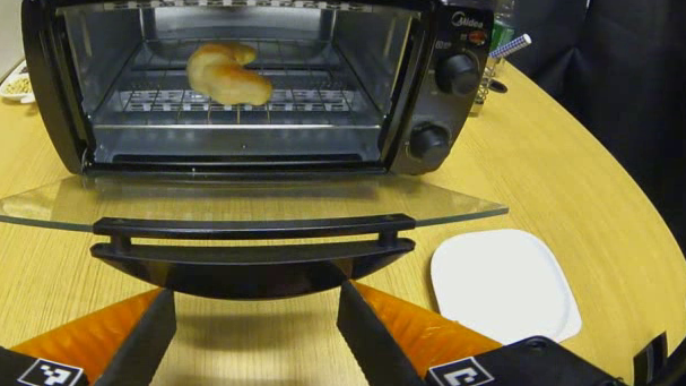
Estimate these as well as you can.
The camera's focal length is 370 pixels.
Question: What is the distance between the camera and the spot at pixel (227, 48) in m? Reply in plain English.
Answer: It's roughly 0.259 metres from the lens.

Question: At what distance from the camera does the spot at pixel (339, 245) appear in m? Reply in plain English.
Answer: Approximately 0.138 metres.

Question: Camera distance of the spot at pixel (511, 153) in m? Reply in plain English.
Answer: 0.398 metres, roughly.

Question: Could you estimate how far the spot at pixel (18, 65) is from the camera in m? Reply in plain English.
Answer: Roughly 0.355 metres.

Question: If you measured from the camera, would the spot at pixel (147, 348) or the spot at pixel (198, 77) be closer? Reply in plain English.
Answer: The spot at pixel (147, 348) is in front.

